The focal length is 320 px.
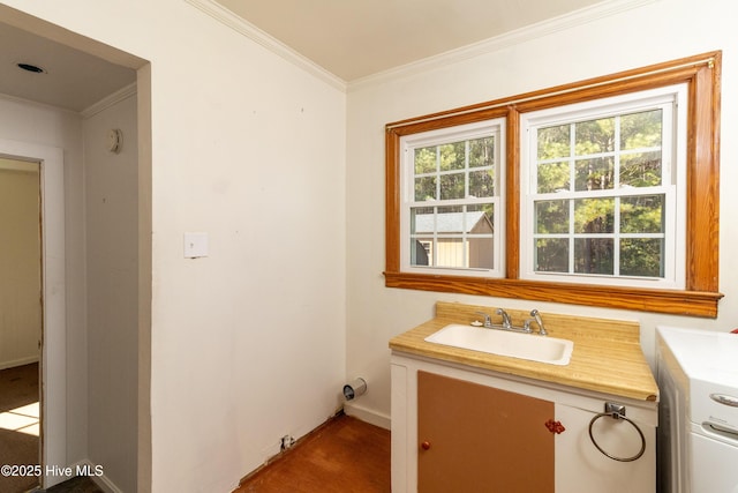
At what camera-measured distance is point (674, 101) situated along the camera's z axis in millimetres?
1536

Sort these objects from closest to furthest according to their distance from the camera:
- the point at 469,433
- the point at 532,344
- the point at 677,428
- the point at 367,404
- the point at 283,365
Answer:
the point at 677,428 → the point at 469,433 → the point at 532,344 → the point at 283,365 → the point at 367,404

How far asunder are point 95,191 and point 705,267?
3.45m

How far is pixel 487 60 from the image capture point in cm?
195

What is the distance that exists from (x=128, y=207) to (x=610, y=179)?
271cm

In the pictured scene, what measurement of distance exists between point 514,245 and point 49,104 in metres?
3.10

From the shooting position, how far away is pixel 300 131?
214 centimetres

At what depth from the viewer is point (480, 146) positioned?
2.06 m

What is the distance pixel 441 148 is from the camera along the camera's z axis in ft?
7.25

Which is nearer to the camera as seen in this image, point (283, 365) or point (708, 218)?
point (708, 218)

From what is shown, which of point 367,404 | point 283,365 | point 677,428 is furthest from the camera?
point 367,404

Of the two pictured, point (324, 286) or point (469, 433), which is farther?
point (324, 286)

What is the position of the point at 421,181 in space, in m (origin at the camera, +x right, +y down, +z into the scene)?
(0.38, -0.46, 2.30)

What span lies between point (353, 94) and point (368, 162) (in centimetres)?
56

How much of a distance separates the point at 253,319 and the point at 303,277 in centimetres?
46

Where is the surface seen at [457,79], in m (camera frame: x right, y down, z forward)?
(0.56, -1.07, 2.05)

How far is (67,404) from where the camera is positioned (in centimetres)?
215

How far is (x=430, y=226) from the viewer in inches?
89.0

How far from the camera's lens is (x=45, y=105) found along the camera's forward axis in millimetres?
2094

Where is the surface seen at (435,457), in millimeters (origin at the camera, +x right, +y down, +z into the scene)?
(302, 961, 1459)

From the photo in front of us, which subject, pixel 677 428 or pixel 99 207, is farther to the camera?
pixel 99 207

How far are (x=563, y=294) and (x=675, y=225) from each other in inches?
22.9

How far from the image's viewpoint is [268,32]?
1846 mm
